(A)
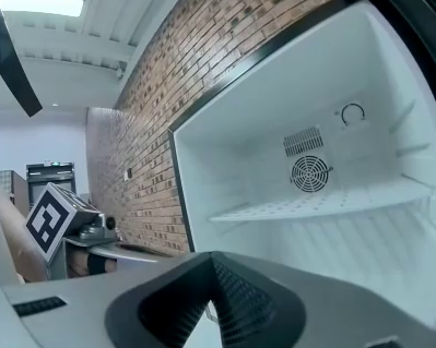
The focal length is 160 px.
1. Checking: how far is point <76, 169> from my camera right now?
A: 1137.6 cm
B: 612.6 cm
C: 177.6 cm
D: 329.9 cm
D
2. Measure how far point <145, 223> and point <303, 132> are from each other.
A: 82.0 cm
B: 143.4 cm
B
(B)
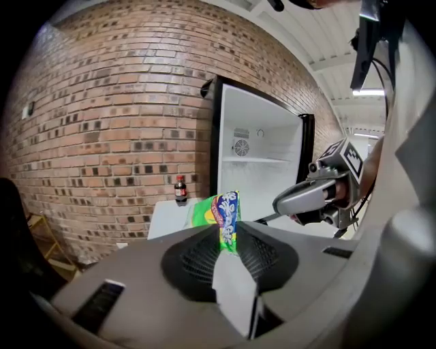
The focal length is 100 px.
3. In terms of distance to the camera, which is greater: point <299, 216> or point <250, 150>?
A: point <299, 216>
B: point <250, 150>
B
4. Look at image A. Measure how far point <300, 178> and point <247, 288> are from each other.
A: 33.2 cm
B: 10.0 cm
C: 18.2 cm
A
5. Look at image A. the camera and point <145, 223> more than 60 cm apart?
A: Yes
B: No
A
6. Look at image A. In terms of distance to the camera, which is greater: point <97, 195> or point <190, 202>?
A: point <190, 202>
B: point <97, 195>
B
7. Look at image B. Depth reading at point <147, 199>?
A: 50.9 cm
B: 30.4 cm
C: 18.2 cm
A
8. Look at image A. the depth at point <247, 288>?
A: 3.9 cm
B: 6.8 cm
B
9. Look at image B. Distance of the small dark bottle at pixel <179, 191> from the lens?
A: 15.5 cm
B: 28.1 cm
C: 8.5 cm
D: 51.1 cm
D
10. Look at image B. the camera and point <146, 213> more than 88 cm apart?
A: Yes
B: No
B
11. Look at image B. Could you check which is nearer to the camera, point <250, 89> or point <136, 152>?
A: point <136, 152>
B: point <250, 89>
B
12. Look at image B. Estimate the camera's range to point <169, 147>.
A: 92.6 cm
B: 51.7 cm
B
